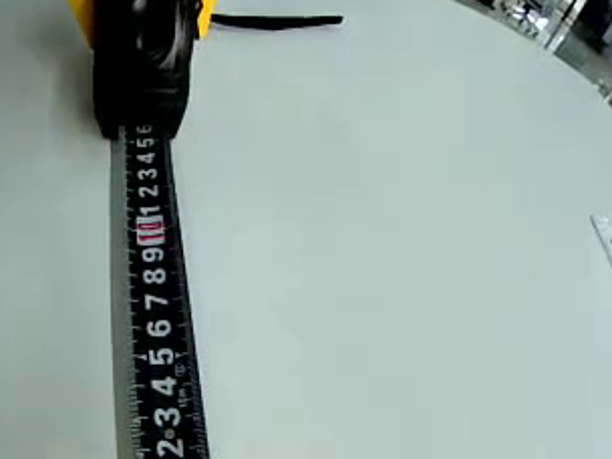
Query: Depth ordering question: the surface at (236, 83) in front of the blade located at (149, 300) relative to the camera? Answer yes or no.
Result: no
Query: distance camera the case located at (145, 39)
Result: approx. 15.5 centimetres
Query: Say whether the surface at (307, 399) sits closer to the lens than the surface at (218, 198) does. Answer yes or no.
Result: yes
Query: How far does the camera sit from the surface at (311, 158)?
Result: approx. 22.5 centimetres
Query: Depth of the surface at (202, 137) from the viewer?
Result: approx. 20.7 centimetres
